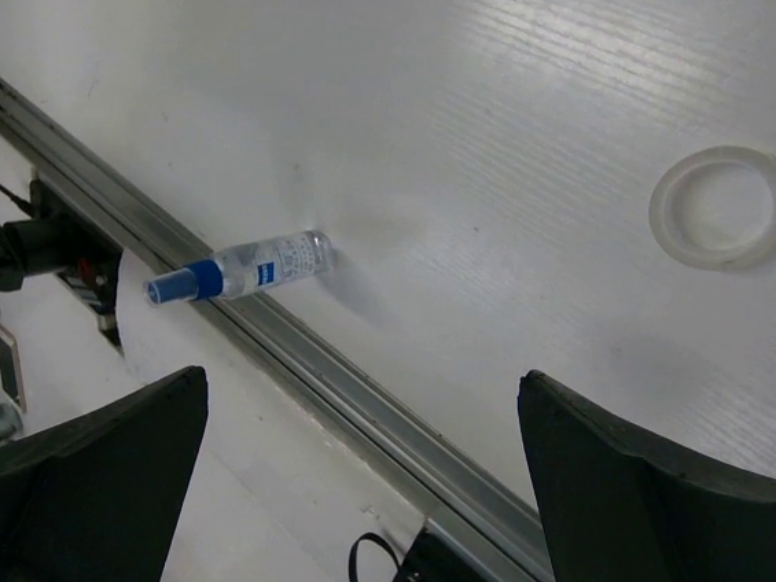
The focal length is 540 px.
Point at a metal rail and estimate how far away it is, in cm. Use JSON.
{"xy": [496, 531], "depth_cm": 35.9}
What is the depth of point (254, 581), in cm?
57.2
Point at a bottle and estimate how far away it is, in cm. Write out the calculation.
Pixel: (239, 271)
Endpoints: (232, 248), (245, 294)
Apparent size = √((245 - 232)² + (294 - 248)²) = 48 px
Real size ≈ 2.9 cm
Depth = focal length · real size / apparent size = 540 · 2.9 / 48 = 32.6 cm
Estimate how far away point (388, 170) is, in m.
0.33
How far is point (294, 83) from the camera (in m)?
0.36
